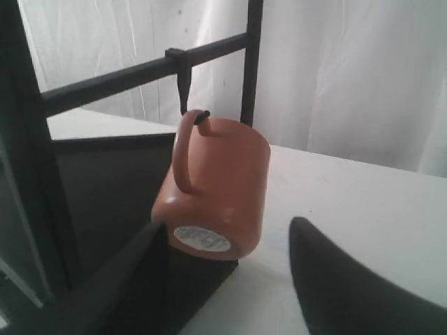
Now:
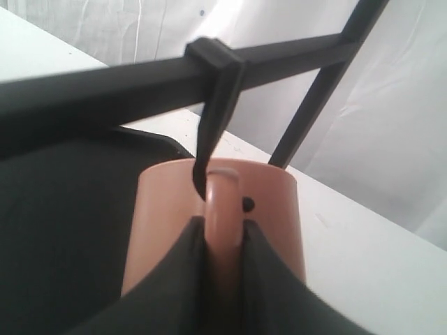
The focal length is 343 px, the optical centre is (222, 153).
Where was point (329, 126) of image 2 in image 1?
[311, 108]
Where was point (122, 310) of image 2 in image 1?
on the gripper
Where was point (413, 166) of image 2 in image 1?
[389, 120]
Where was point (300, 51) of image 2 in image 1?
[219, 44]
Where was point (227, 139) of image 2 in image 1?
hidden
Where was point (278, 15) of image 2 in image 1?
hidden
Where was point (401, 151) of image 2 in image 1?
[374, 110]
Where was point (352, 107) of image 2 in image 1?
[323, 87]
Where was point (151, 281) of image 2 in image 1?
on the gripper
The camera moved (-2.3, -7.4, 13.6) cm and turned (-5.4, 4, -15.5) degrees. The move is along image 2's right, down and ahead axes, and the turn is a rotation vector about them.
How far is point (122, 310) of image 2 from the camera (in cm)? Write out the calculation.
In image 1: it moves with the camera, so can't triangulate
Depth by eye: about 6.5 cm
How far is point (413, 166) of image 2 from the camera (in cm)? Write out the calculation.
In image 1: (389, 120)
Lens distortion: small
With the camera's turn undone = (389, 120) rotated by (5.4, -4, 15.5) degrees = (369, 131)
Shift in x = 369 - 413 = -44 px
Pixels from centre = 369 - 222 = 147 px
Depth = (focal length * move right - pixels from centre * move ahead) / shift = (343 * (-2.3) - 147 * 13.6) / (-44) = (-788.9 - 1999.2) / (-44) = -2788.1 / (-44) = 63.4 cm
